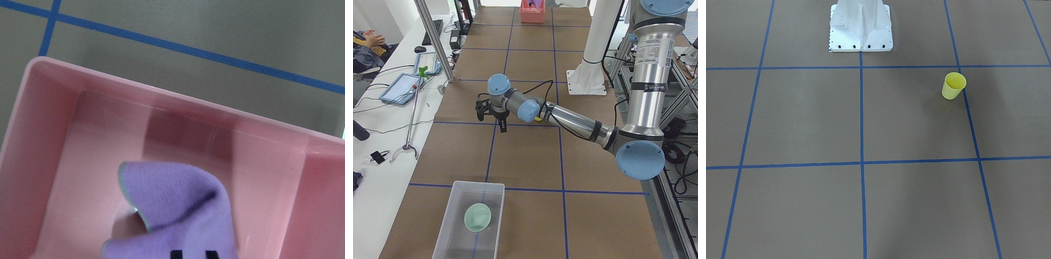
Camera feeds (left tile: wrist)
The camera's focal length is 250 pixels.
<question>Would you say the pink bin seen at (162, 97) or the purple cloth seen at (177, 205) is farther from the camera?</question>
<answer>The purple cloth.</answer>
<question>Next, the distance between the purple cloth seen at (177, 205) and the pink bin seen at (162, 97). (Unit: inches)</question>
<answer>4.8 inches.</answer>
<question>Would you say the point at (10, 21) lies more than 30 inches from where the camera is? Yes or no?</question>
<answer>No.</answer>
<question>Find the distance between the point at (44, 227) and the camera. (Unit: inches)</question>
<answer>12.3 inches.</answer>
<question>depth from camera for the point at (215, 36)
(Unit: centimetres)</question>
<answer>32.3 centimetres.</answer>
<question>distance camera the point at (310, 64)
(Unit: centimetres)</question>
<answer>32.4 centimetres.</answer>
